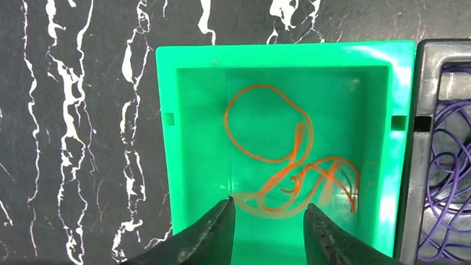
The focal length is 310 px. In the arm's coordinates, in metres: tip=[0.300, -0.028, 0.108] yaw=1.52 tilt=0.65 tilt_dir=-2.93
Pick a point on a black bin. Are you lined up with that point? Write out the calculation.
Black bin: pixel (422, 79)
Going straight down, the gripper lands at: (291, 163)
Offset right in the picture ≈ 0.065 m
Offset up in the picture ≈ 0.058 m
Picture right, in the arm's axes = (cos(yaw), sin(yaw)) = (cos(1.52), sin(1.52)) = (0.051, 0.999)
Picture up, in the arm's axes = (-sin(yaw), cos(yaw)) = (-0.999, 0.051)
Move = offset right × picture right + offset up × picture up = 0.065 × (0.051, 0.999) + 0.058 × (-0.999, 0.051) = (-0.055, 0.068) m
Target = tip + move = (0.300, -0.028) + (-0.055, 0.068) = (0.245, 0.040) m
Distance to move = √((-0.055)² + 0.068²) = 0.087 m
Lined up (within 0.02 m)? 0.087 ≥ 0.02, so no
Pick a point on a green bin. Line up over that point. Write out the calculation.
Green bin: pixel (188, 137)
Going straight down, the gripper lands at: (291, 163)
Offset right in the picture ≈ -0.046 m
Offset up in the picture ≈ 0.029 m
Picture right, in the arm's axes = (cos(yaw), sin(yaw)) = (cos(1.52), sin(1.52)) = (0.051, 0.999)
Picture up, in the arm's axes = (-sin(yaw), cos(yaw)) = (-0.999, 0.051)
Move = offset right × picture right + offset up × picture up = -0.046 × (0.051, 0.999) + 0.029 × (-0.999, 0.051) = (-0.031, -0.044) m
Target = tip + move = (0.300, -0.028) + (-0.031, -0.044) = (0.269, -0.072) m
Distance to move = √((-0.031)² + (-0.044)²) = 0.054 m
Lined up to begin with (within 0.02 m)? 0.054 ≥ 0.02, so no
